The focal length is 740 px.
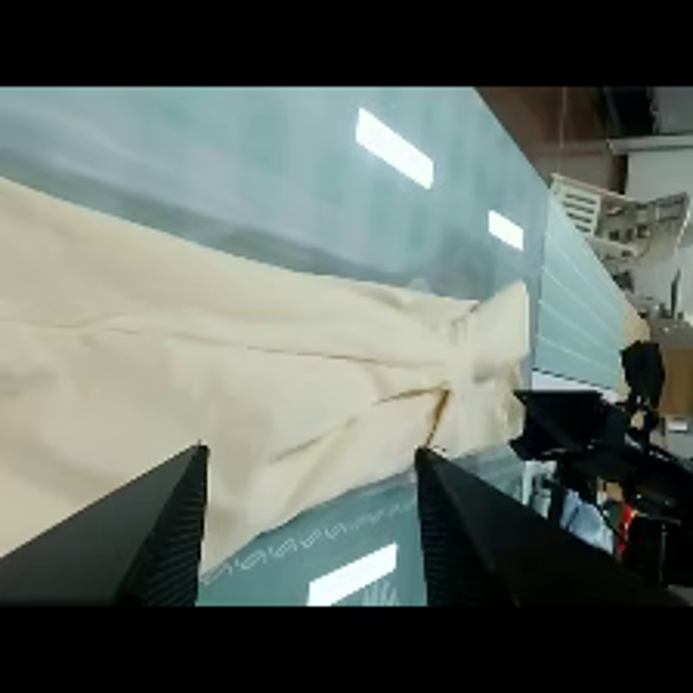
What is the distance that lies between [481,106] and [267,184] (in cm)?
40.8

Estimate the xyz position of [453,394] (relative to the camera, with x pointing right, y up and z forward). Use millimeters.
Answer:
(109, -30, 617)

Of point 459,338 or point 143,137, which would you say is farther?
point 459,338

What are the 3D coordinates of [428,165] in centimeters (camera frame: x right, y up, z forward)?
(8.7, 15.9, 61.3)

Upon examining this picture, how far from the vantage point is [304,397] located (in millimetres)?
434

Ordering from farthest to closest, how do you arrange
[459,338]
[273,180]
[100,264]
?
[459,338] → [273,180] → [100,264]

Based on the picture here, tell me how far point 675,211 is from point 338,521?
4427 millimetres

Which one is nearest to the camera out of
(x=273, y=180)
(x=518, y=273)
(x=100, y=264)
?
(x=100, y=264)

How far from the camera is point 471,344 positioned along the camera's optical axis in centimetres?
63.9

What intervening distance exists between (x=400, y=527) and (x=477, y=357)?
16.2 cm

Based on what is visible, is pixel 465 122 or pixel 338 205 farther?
pixel 465 122

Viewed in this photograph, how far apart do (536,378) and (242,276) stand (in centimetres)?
74.3

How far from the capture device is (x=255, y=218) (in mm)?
390

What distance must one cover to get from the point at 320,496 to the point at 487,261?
1.359ft

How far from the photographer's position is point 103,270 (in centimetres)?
29.4

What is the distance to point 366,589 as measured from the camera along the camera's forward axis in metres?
0.55

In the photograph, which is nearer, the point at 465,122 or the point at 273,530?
the point at 273,530

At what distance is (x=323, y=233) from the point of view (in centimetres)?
45.7

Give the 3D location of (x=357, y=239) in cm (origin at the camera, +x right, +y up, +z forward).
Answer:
(2.3, 8.0, 50.1)

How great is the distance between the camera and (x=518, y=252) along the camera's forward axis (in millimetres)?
900

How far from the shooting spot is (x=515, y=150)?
33.62 inches

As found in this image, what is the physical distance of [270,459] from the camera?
1.335 ft

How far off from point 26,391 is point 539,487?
93.2 centimetres
